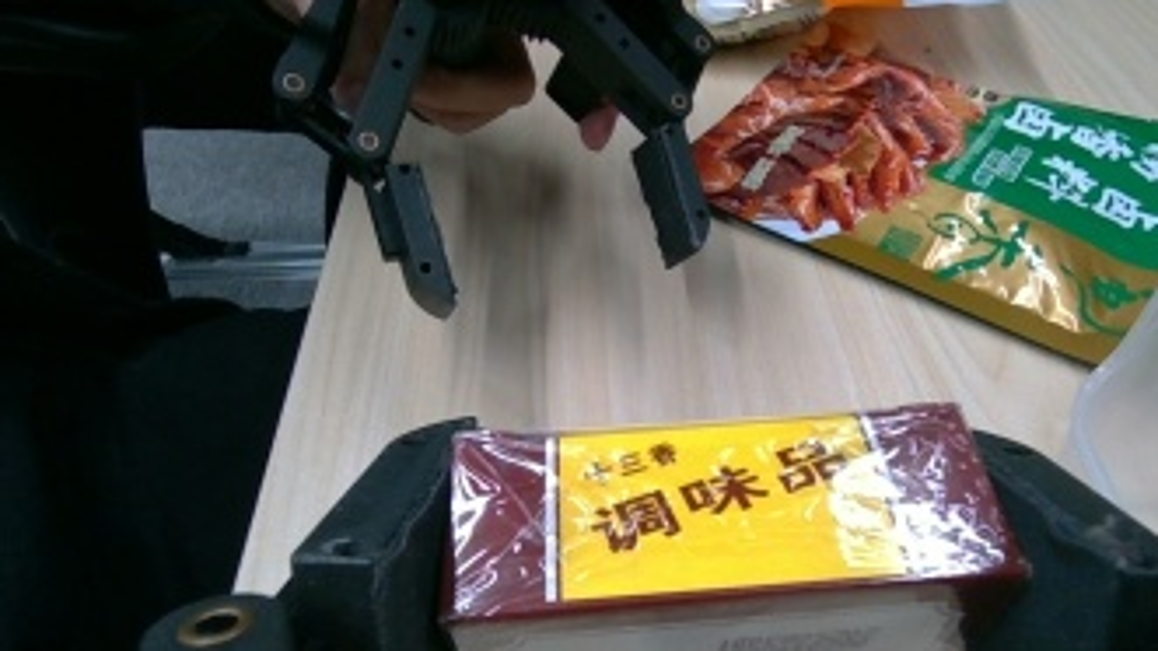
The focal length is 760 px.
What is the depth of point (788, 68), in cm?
36.9
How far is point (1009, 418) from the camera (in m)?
0.243
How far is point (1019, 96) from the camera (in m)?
0.370
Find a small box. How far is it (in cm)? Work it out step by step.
Position in the image: (718, 579)
Edge pixels: (458, 637), (996, 608)
Size in pixels = √((996 - 458)² + (637 - 608)²) = 539 px
Physical size ≈ 5.0 cm
Depth = focal length × physical size / size in pixels = 760 × 5.0 / 539 = 7.1 cm
